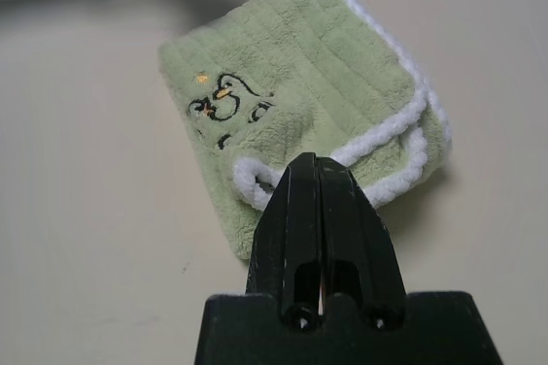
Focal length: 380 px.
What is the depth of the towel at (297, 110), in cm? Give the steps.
Actual size ≈ 12.9 cm
Edges: (195, 150), (415, 64)
Size in the image = √((415 − 195)² + (150 − 64)²) = 236 px
Depth = focal length × actual size / size in the image = 380 × 12.9 / 236 = 20.8 cm
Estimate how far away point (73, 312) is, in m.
0.167
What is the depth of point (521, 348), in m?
0.165
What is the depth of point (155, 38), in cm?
29.7
